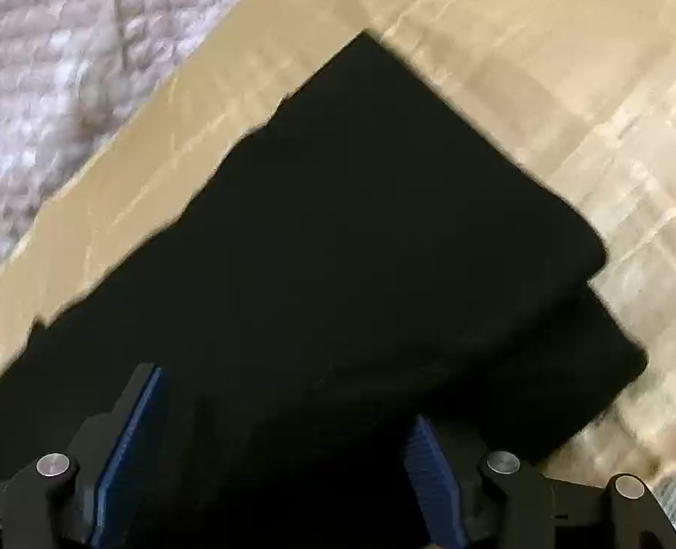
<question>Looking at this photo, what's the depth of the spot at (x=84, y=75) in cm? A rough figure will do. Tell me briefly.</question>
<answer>The camera sees the spot at (x=84, y=75) at a depth of 41 cm.</answer>
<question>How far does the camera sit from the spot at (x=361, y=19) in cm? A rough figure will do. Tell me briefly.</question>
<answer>The camera is separated from the spot at (x=361, y=19) by 22 cm.</answer>
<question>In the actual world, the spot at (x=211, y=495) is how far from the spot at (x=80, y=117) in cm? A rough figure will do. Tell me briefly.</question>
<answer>Measured in 3D, the distance from the spot at (x=211, y=495) to the spot at (x=80, y=117) is 47 cm.</answer>
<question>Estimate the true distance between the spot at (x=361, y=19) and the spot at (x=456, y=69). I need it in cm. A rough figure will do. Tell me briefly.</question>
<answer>From the spot at (x=361, y=19) to the spot at (x=456, y=69) it is 9 cm.</answer>
